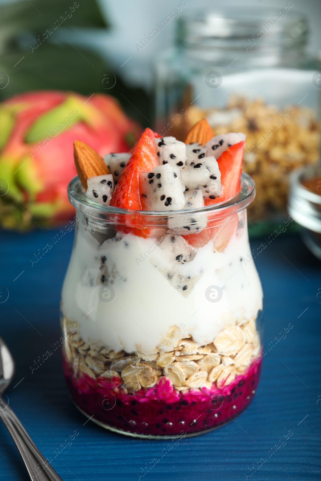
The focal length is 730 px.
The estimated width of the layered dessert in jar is 7 cm.
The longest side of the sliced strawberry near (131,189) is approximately 4 cm.
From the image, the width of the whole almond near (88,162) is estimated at 1 cm.
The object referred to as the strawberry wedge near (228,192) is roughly 4 cm long.
